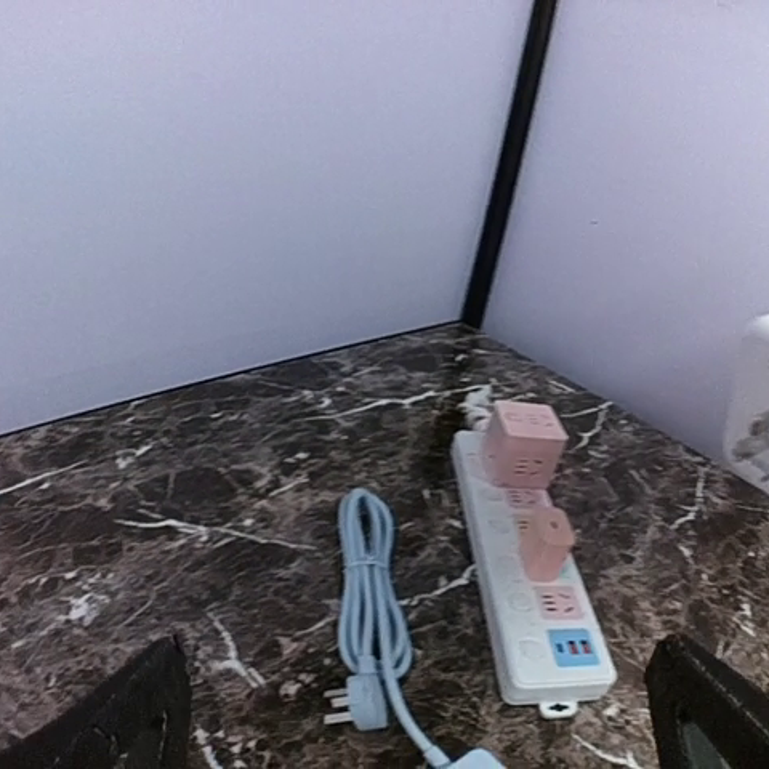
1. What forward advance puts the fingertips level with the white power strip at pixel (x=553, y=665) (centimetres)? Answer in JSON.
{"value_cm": 16.3}
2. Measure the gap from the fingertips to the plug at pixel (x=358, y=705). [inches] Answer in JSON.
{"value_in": 9.2}
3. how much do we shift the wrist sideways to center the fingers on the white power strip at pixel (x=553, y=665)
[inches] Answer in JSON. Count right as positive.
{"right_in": 3.5}
